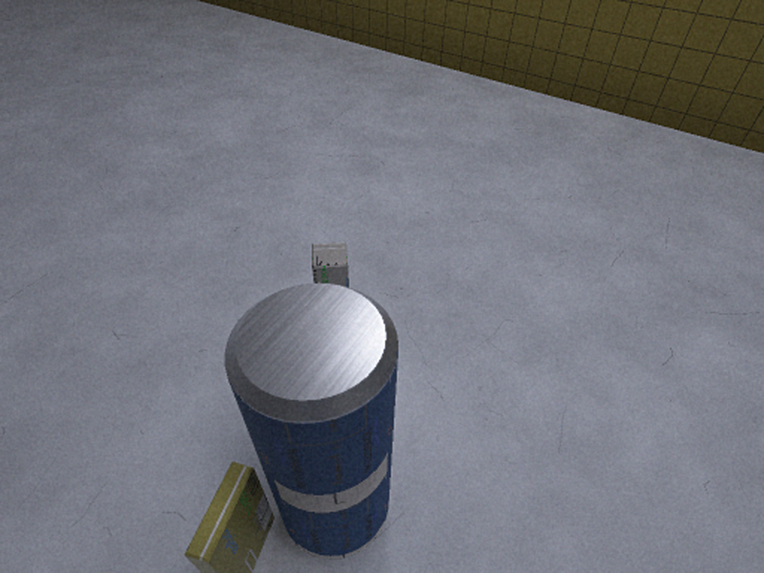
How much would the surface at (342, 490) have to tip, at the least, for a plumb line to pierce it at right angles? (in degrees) 90°
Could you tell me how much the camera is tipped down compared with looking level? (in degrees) 45°
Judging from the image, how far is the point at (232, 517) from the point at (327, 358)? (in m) 0.09 meters
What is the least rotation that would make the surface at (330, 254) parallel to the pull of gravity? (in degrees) 90°
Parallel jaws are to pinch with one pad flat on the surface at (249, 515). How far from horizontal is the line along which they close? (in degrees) 0°
